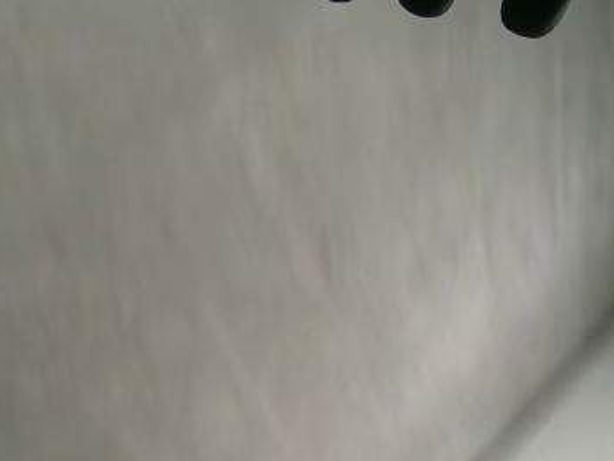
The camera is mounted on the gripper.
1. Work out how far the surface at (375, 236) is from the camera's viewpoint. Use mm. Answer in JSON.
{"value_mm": 1223}
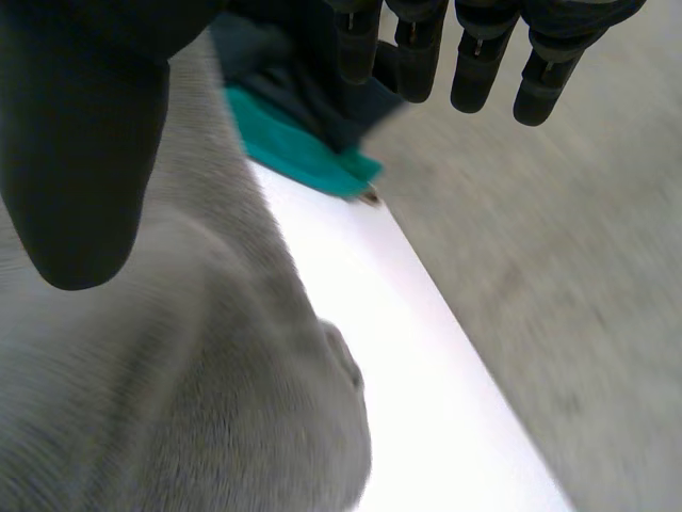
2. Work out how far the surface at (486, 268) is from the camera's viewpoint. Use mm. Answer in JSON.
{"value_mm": 650}
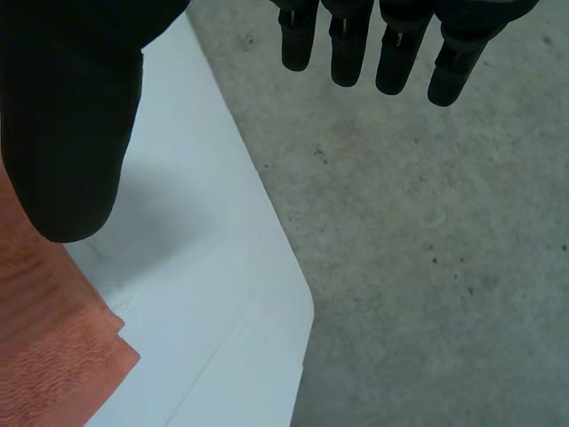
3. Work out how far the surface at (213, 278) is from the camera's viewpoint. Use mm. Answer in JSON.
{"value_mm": 320}
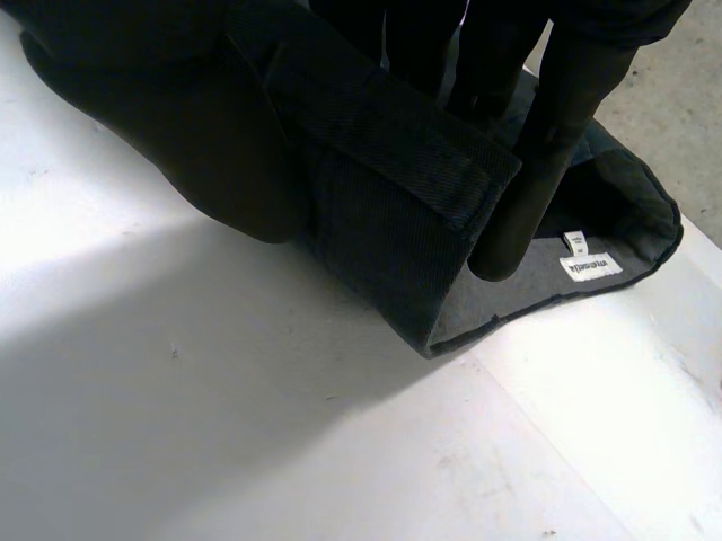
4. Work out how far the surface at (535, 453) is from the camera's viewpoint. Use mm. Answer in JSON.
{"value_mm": 167}
